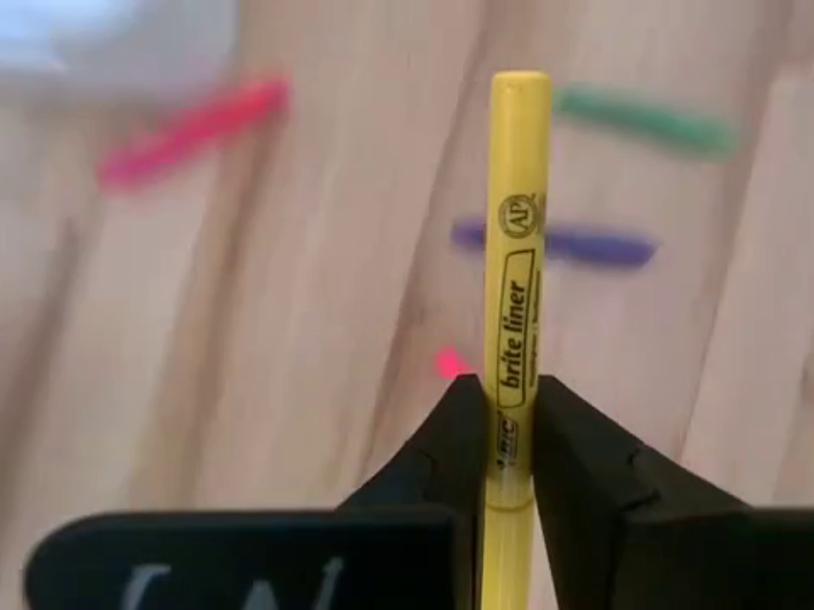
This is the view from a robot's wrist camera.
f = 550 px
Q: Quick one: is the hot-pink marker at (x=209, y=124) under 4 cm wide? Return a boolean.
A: true
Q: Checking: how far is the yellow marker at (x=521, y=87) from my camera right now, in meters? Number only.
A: 0.078
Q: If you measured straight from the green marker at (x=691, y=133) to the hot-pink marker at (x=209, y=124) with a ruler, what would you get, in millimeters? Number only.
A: 214
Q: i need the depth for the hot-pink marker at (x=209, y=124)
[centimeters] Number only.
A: 23.4
